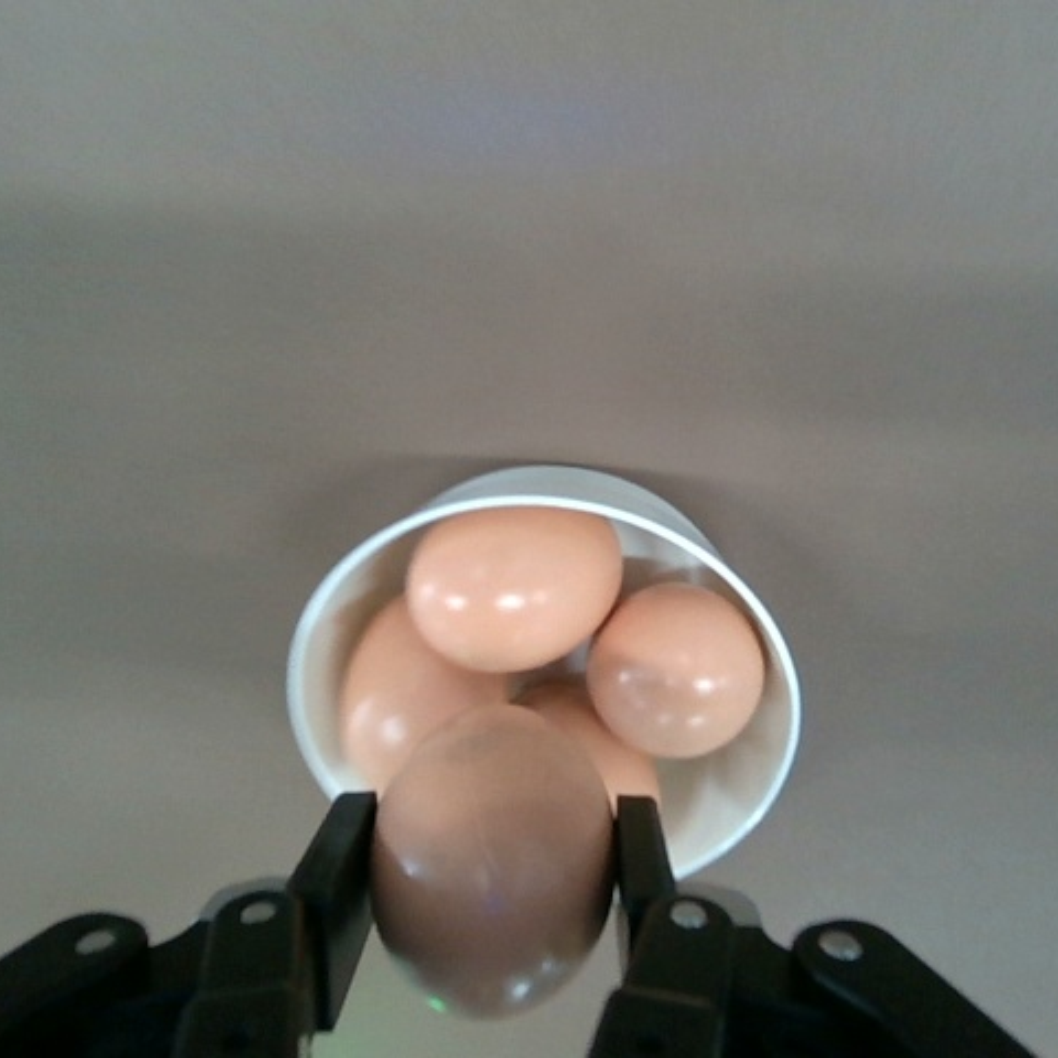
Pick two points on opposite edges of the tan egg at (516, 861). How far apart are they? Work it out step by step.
Physical size: about 3.8 cm
Endpoints: (373, 861), (613, 861)
Size in pixels = 613 - 373 = 240 px
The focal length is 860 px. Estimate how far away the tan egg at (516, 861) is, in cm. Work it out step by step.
Distance = focal length * physical size / size in pixels = 860 * 3.8 / 240 = 13.6 cm
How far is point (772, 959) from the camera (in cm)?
11.3
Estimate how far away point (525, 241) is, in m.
0.199
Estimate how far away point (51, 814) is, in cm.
30.1
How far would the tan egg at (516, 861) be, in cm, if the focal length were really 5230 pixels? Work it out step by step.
Distance = focal length * physical size / size in pixels = 5230 * 3.8 / 240 = 82.8 cm
